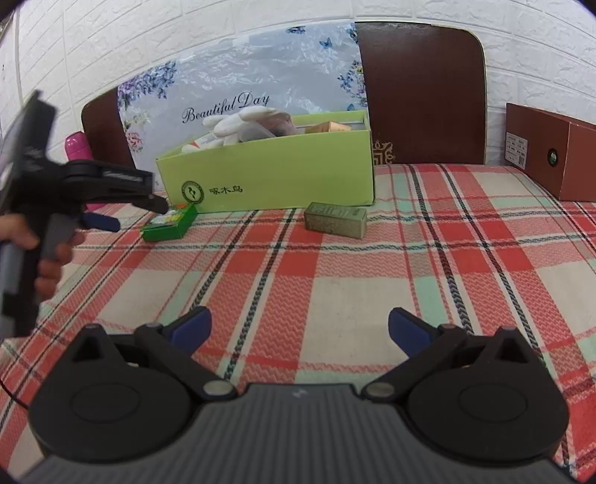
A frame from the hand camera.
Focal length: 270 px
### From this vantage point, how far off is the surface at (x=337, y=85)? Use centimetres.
38.4

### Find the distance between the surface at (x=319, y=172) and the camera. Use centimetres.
29.9

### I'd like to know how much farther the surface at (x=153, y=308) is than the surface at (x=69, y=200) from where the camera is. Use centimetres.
4.8

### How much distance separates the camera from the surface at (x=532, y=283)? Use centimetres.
16.9

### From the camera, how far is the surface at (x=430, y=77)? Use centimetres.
34.7

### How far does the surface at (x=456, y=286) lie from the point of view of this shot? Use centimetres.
19.0

